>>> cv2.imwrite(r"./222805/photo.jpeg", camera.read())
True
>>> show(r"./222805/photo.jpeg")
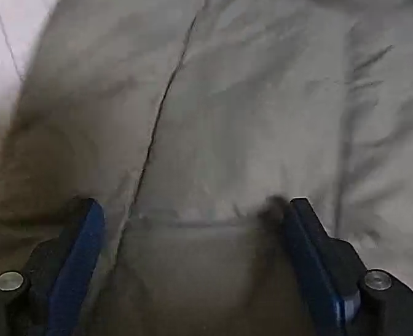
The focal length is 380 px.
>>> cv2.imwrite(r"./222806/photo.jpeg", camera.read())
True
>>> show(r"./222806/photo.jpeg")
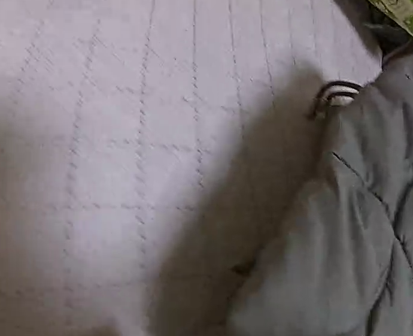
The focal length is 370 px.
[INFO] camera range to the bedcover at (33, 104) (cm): 16.7
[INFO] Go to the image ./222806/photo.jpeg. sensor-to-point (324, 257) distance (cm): 12.5
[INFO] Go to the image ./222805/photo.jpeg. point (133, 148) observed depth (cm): 12.3
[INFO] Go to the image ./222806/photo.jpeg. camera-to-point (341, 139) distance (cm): 15.9
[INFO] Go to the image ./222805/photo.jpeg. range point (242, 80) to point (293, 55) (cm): 2.7
